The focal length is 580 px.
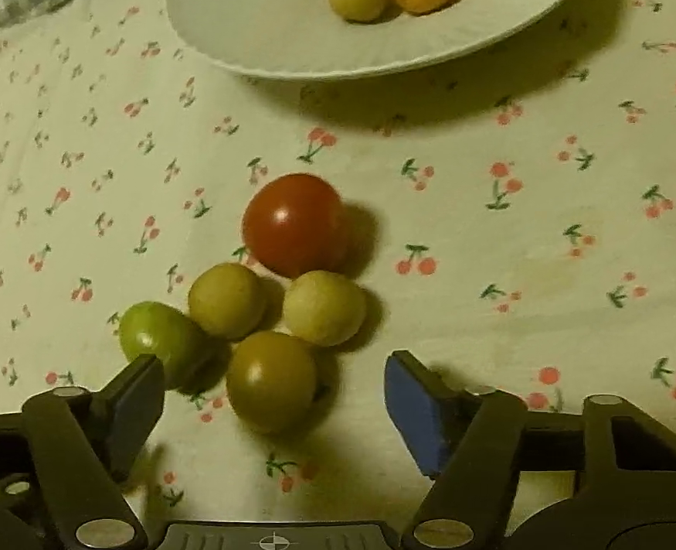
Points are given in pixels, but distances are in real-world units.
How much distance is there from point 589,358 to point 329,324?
0.270 feet

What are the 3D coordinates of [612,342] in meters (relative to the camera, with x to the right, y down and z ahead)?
(0.084, 0.022, 0.162)

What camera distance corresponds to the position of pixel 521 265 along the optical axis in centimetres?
18.5

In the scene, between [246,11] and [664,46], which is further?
[246,11]

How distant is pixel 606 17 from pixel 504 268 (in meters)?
0.131

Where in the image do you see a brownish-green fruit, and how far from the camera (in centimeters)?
(273, 380), 16.4 centimeters

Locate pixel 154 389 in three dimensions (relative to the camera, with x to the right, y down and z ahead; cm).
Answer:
(-4.1, 2.7, 12.6)

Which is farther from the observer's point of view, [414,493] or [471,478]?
[414,493]

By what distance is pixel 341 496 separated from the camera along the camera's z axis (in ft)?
0.559

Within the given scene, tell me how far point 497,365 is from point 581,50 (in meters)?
0.137

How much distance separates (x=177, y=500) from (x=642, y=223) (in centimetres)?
18.4

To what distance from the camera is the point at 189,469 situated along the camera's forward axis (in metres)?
0.190

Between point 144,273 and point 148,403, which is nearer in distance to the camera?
point 148,403

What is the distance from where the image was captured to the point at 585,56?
8.32 inches

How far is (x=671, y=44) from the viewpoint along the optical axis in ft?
0.658

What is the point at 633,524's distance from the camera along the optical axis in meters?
0.059

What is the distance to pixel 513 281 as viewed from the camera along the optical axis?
0.184 meters

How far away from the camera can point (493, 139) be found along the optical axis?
21.0 centimetres
